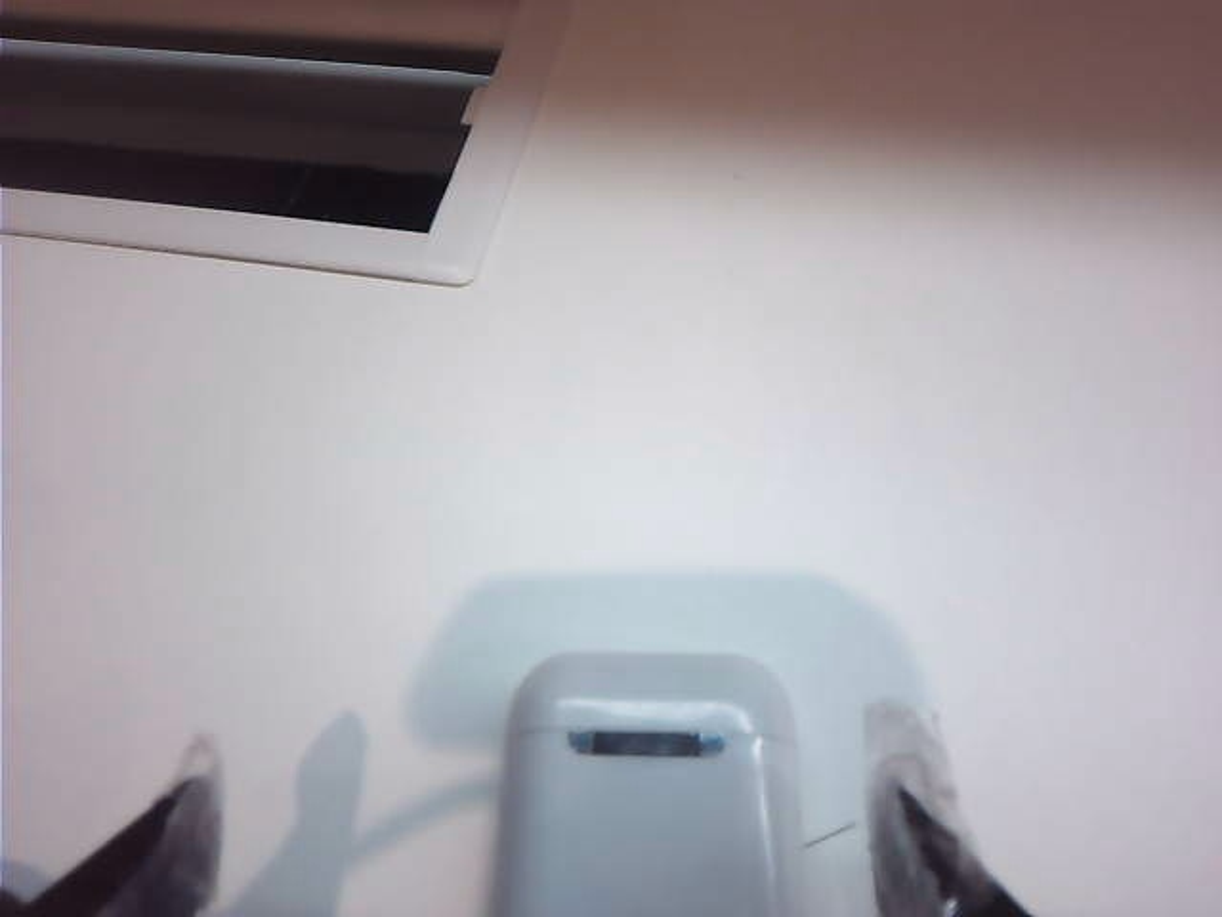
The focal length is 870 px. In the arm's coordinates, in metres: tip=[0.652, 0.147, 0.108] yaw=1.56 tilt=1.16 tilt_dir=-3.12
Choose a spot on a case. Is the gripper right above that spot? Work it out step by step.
Case: pixel (648, 793)
Where the gripper would land: (571, 843)
Error right in the picture ≈ 0.010 m
Error up in the picture ≈ 0.006 m
Picture right, in the arm's axes = (cos(yaw), sin(yaw)) = (cos(1.56), sin(1.56)) = (0.011, 1.000)
Picture up, in the arm's axes = (-sin(yaw), cos(yaw)) = (-1.000, 0.011)
Move = error right × picture right + error up × picture up = 0.010 × (0.011, 1.000) + 0.006 × (-1.000, 0.011) = (-0.006, 0.010) m
Goal = tip + move = (0.652, 0.147) + (-0.006, 0.010) = (0.646, 0.157) m
Length of the move = √((-0.006)² + 0.010²) = 0.012 m
Lined up (within 0.02 m)? 0.012 < 0.02, so yes
